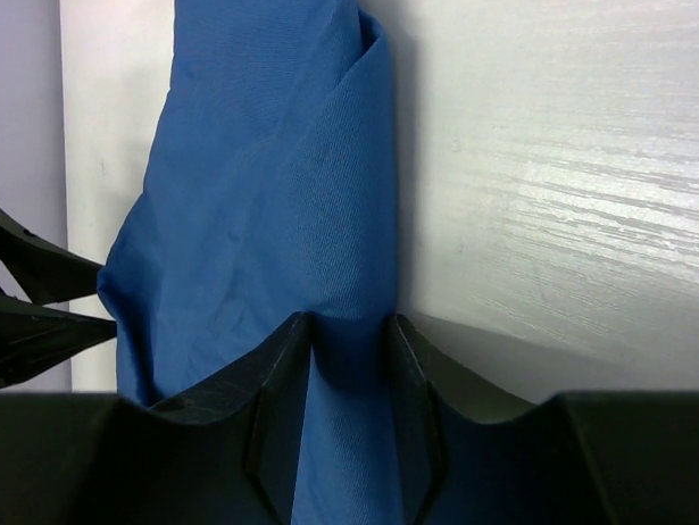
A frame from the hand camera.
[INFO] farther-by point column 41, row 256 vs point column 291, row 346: 0.23 m
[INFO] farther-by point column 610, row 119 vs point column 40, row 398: 0.06 m
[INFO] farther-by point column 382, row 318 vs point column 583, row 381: 0.03 m
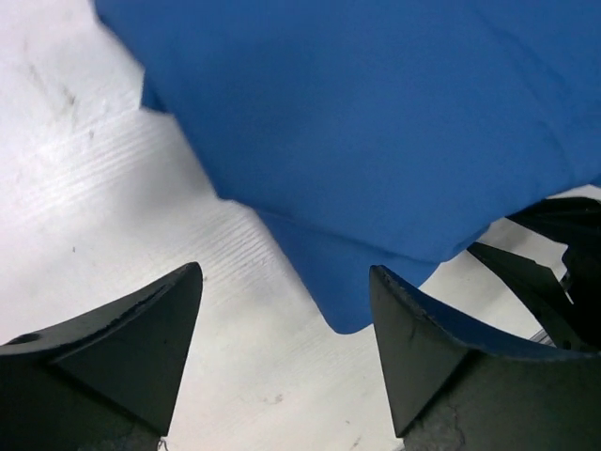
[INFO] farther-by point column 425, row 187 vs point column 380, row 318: 0.10 m
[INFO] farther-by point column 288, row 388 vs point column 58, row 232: 0.08 m
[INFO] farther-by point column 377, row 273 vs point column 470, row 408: 0.08 m
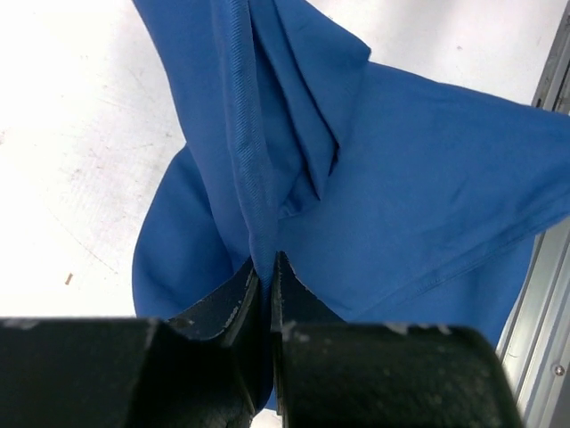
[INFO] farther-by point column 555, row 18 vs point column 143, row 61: 0.05 m
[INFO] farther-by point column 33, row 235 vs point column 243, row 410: 0.22 m
